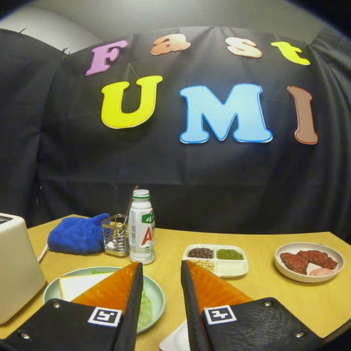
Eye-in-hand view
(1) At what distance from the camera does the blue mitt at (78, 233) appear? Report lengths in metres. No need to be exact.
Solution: 0.40
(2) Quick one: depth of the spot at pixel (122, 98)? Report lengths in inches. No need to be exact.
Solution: 31
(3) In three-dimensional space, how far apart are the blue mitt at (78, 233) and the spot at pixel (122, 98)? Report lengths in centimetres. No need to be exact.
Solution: 73
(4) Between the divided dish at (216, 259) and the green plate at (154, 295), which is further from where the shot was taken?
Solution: divided dish
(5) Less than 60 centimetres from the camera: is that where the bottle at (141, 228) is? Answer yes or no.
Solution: yes
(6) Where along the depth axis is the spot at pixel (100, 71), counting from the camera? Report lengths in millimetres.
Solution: 848
